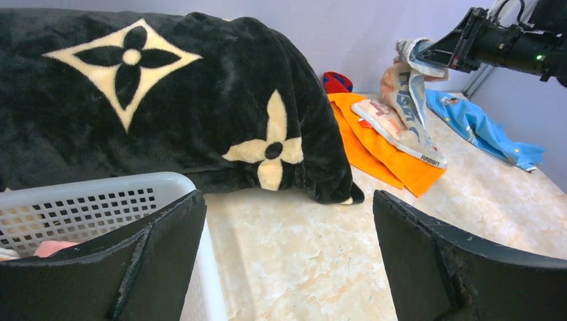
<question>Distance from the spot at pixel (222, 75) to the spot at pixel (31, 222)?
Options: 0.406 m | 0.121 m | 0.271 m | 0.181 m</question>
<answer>0.271 m</answer>
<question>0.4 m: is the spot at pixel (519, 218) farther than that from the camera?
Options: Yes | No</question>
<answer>Yes</answer>
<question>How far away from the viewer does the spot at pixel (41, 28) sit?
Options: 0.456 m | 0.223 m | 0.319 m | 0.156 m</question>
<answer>0.319 m</answer>
